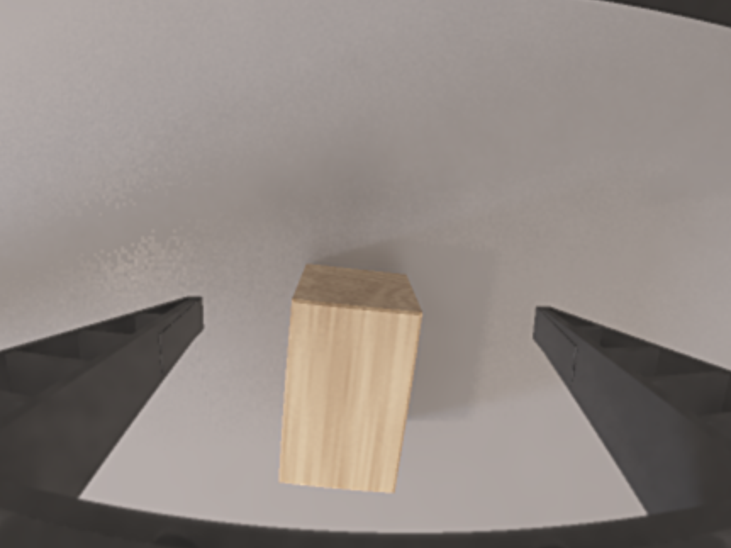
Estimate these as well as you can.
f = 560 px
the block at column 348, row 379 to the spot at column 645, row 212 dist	7.3 inches
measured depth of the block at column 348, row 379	8.7 inches
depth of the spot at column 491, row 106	10.5 inches
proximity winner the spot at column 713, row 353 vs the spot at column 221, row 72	the spot at column 221, row 72
